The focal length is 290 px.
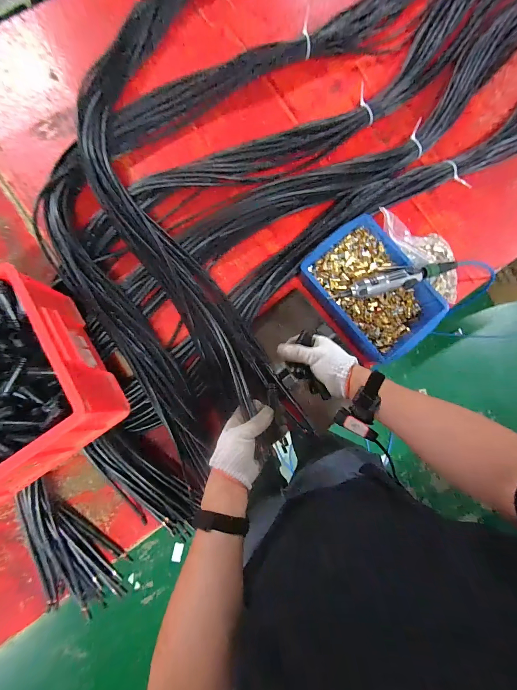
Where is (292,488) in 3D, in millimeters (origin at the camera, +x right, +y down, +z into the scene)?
(72, 300, 616)

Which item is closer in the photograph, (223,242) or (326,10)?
(223,242)

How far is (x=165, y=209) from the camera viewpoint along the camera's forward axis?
710 millimetres

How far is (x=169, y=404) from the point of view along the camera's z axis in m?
0.614

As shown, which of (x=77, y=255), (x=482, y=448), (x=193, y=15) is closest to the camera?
(x=482, y=448)

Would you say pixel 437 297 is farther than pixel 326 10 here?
No

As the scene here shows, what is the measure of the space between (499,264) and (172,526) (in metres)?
1.019

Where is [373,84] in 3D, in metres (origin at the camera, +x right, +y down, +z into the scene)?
(0.318, -0.721, 0.814)

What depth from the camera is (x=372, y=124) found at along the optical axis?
749 mm

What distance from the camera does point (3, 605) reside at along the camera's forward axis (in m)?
0.610

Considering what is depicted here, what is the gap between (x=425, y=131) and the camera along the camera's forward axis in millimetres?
757

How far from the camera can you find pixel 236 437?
47.0 cm

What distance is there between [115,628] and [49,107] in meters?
2.060

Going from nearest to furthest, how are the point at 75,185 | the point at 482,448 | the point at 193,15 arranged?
the point at 482,448 < the point at 75,185 < the point at 193,15

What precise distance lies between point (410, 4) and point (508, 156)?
499 millimetres

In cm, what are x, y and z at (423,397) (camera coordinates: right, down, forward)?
(25.9, 8.3, 46.0)

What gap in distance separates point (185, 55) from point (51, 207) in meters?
0.560

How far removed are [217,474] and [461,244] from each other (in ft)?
2.770

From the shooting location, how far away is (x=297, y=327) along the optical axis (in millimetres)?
713

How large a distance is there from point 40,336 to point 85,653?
169.8 cm

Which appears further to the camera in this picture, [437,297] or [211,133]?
[211,133]

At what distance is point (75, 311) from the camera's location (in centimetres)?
59.7

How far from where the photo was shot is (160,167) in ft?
2.439
